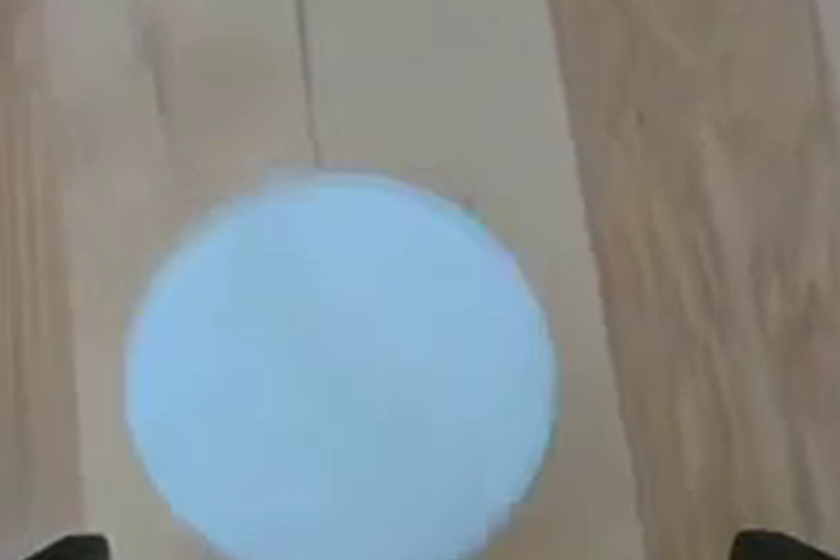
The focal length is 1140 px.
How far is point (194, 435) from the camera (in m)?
0.12
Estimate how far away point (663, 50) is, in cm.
19.5
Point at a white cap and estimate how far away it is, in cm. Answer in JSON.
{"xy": [337, 362], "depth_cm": 11.7}
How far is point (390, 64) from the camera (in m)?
0.20
